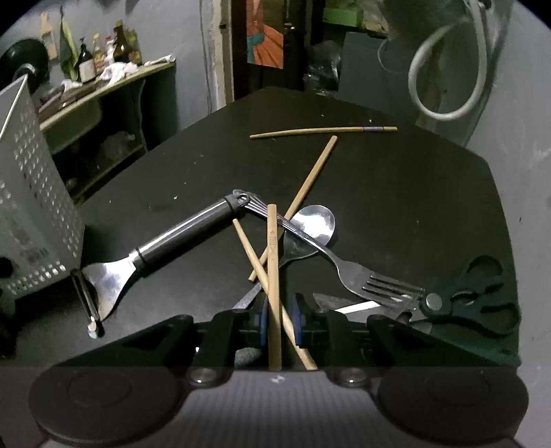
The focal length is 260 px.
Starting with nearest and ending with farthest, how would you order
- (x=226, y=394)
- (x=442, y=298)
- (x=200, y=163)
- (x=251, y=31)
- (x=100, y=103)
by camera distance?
1. (x=226, y=394)
2. (x=442, y=298)
3. (x=200, y=163)
4. (x=100, y=103)
5. (x=251, y=31)

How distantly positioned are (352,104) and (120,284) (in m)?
0.492

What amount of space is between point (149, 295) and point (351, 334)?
15.4 centimetres

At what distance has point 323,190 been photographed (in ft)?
0.844

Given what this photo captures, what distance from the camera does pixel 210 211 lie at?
21.1cm

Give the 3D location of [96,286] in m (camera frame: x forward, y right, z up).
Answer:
(0.165, -0.145, -0.037)

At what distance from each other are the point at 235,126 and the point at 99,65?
1.150 meters

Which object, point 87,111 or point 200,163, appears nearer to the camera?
point 200,163

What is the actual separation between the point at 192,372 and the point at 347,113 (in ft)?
1.501

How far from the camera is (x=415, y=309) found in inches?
6.30

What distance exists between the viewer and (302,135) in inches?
13.27

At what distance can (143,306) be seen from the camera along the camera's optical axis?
0.543 feet

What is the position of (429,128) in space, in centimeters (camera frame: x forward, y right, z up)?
(57.9, 42.3, 31.3)

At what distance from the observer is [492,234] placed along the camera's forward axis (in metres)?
0.226

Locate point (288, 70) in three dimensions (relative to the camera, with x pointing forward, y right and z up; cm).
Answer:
(136.3, 5.7, 107.1)

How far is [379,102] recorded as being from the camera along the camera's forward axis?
91.4 centimetres

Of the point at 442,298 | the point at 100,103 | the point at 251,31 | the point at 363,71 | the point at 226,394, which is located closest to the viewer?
the point at 226,394

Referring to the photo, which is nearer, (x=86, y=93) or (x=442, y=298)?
(x=442, y=298)

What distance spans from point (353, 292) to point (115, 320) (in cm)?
17.8

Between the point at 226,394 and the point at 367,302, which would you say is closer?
the point at 226,394

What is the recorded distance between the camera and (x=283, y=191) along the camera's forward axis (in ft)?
0.836

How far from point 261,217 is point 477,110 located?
62.2 centimetres

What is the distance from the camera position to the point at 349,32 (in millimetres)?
775
